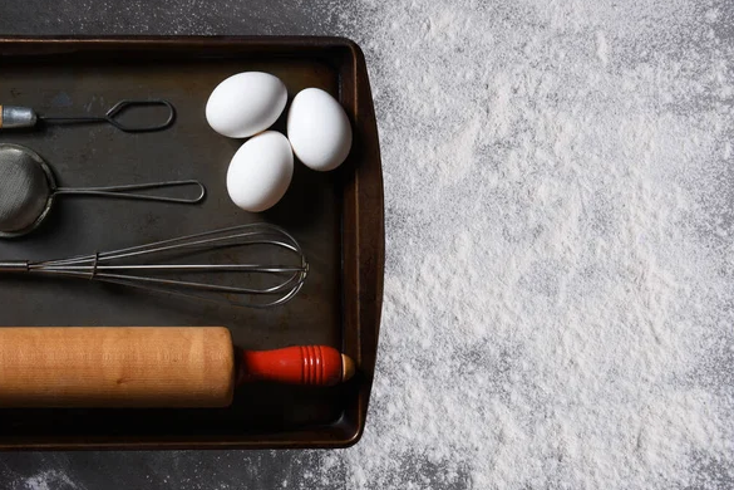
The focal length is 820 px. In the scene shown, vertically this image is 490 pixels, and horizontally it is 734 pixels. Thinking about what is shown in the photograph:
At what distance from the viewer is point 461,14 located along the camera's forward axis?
0.85 metres

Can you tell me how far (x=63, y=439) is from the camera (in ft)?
2.39

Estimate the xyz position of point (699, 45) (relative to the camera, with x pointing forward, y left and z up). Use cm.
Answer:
(86, -35, 21)

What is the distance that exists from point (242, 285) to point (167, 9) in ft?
0.99

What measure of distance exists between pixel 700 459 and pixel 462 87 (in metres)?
0.45

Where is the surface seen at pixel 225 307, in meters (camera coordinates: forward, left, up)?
(0.77, 0.13, -0.06)

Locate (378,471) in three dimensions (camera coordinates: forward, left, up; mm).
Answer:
(824, -11, -227)

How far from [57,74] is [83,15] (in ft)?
0.34

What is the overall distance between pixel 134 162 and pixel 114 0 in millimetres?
191

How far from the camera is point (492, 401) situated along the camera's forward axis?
82cm

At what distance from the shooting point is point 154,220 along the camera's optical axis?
76cm

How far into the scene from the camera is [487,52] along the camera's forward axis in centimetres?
84

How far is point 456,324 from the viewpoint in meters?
0.82

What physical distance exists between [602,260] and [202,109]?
0.42 m

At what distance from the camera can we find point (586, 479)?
819 mm

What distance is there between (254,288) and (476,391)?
0.80 ft

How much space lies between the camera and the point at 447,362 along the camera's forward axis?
819 mm

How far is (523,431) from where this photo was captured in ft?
2.69
